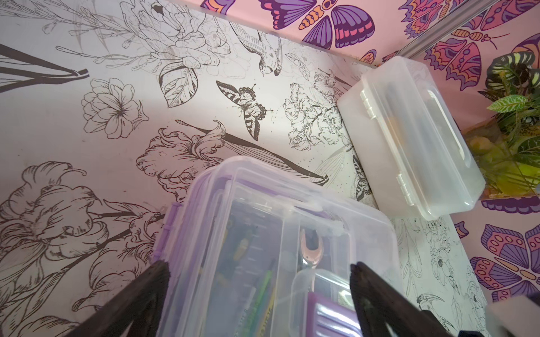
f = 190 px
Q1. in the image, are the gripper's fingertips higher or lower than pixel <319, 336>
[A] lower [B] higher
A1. [B]

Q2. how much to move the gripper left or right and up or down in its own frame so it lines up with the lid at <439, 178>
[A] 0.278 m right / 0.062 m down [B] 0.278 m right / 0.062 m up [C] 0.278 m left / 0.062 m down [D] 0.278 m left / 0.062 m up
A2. [A]

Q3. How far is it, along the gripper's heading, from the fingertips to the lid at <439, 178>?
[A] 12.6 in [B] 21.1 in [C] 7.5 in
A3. [C]

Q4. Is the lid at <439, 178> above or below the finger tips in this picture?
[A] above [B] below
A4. [A]

